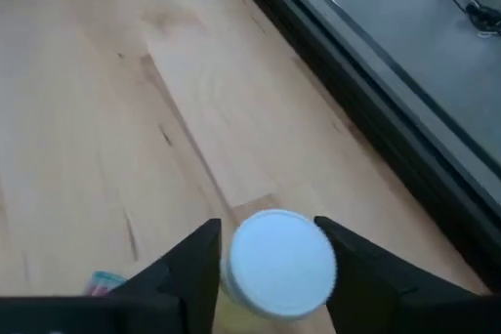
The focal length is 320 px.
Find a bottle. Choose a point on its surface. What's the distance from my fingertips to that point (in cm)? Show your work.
Where the fingertips would meet: pixel (265, 231), depth ≈ 10.9 cm
Bottle: pixel (278, 263), depth ≈ 7.1 cm
Ahead = object depth − fingertip depth = 7.1 − 10.9 = -3.8 cm
Right of the fingertips ≈ -0.1 cm
Down from the fingertips ≈ 0.1 cm
Straight-line distance = √(ahead² + right² + down²) = √((-3.8)² + (-0.1)² + 0.1²) = 3.8 cm
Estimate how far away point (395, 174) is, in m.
0.17
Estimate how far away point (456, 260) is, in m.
0.15
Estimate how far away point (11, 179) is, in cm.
13.5
